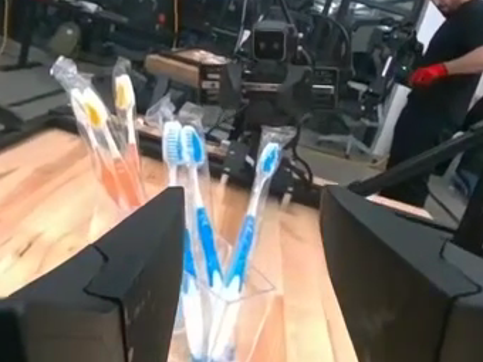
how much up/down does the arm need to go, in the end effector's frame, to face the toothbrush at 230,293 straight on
0.182 m down

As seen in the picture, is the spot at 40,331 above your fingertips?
no

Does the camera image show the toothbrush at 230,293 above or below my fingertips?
below

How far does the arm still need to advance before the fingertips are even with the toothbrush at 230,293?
0.186 m

